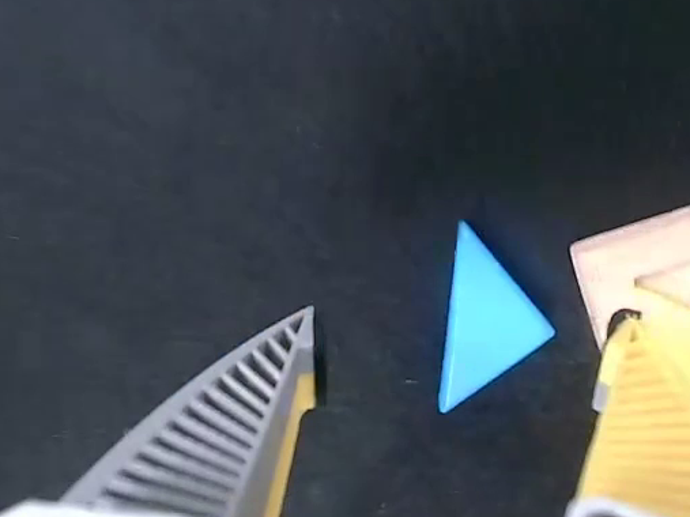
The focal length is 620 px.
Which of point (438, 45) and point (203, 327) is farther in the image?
point (203, 327)

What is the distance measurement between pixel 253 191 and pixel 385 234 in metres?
0.04

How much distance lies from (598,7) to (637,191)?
0.04 meters

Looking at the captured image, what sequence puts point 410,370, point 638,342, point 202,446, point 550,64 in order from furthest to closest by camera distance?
point 410,370
point 550,64
point 638,342
point 202,446

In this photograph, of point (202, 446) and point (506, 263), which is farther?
point (506, 263)

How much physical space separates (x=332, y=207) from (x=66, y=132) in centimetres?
7.1

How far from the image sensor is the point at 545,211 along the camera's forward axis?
0.482 feet

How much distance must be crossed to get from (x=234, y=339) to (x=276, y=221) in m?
0.03

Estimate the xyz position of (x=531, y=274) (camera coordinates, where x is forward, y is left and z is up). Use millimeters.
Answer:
(151, -45, -4)

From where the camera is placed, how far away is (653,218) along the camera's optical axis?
141 mm

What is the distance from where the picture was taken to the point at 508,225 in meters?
0.15

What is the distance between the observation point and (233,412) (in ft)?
0.33

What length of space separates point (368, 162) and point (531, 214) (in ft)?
0.14

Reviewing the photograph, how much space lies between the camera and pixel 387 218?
15.2cm

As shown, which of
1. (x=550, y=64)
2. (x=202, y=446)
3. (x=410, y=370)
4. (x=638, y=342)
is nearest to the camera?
(x=202, y=446)

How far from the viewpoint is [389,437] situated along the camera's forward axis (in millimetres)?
165

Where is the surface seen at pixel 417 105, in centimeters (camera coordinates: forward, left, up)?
(14.6, -1.7, 3.6)

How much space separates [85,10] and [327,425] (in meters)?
0.12

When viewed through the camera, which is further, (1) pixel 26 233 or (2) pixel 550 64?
(1) pixel 26 233

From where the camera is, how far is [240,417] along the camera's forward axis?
9.9 cm

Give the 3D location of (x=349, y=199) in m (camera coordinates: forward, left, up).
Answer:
(0.153, -0.001, 0.015)

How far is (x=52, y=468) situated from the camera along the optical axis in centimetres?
18.0

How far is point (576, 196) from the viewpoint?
145 millimetres
